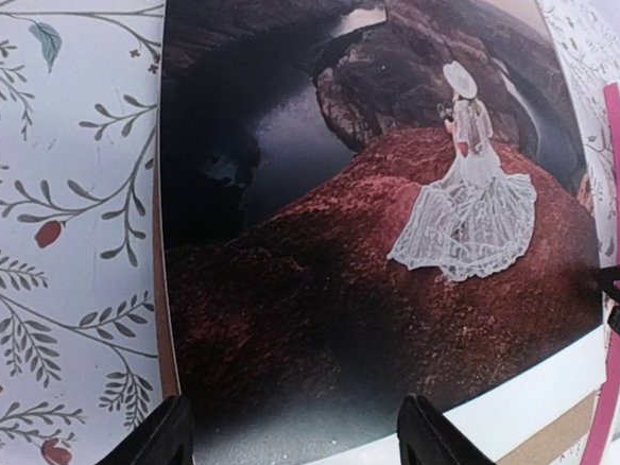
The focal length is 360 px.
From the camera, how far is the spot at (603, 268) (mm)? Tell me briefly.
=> The depth is 224 millimetres.
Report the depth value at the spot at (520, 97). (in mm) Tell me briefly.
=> Around 199 millimetres.
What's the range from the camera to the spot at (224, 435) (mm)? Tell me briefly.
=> 112 millimetres.
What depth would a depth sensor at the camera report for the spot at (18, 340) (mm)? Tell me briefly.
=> I'd estimate 91 millimetres.
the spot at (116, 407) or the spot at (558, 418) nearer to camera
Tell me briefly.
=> The spot at (116, 407).
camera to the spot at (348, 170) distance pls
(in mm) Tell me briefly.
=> 140 millimetres, roughly.
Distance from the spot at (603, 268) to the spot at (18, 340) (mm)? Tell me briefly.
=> Close to 359 millimetres.
